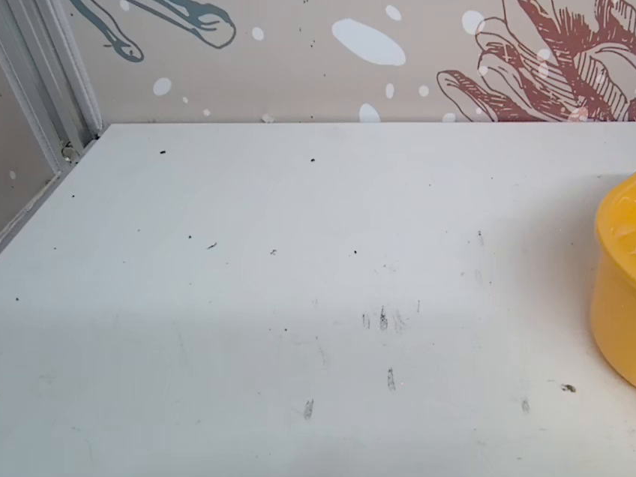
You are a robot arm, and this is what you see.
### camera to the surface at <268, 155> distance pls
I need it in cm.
40.6 centimeters.

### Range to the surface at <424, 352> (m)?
0.244 meters.

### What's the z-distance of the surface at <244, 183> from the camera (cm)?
37.9 centimeters.

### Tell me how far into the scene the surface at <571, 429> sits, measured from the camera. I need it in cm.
20.1 centimeters.

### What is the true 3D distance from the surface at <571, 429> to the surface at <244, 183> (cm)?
26.4 centimeters.

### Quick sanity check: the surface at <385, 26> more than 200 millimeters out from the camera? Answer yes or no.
Yes.

